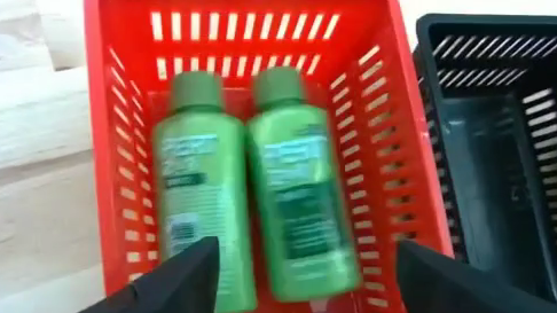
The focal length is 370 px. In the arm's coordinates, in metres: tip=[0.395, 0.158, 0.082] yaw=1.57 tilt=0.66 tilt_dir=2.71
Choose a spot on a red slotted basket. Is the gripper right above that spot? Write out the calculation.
Red slotted basket: pixel (395, 197)
Where the gripper would land: (269, 260)
Error right in the image ≈ 0.047 m
Error up in the image ≈ 0.024 m
Image right, in the arm's axes = (cos(yaw), sin(yaw)) = (cos(1.57), sin(1.57)) = (0.001, 1.000)
Image up, in the arm's axes = (-sin(yaw), cos(yaw)) = (-1.000, 0.001)
Move = error right × image right + error up × image up = 0.047 × (0.001, 1.000) + 0.024 × (-1.000, 0.001) = (-0.024, 0.047) m
Target = tip + move = (0.395, 0.158) + (-0.024, 0.047) = (0.371, 0.205) m
Distance to move = √((-0.024)² + 0.047²) = 0.053 m
Lined up (within 0.02 m)? 0.053 ≥ 0.02, so no
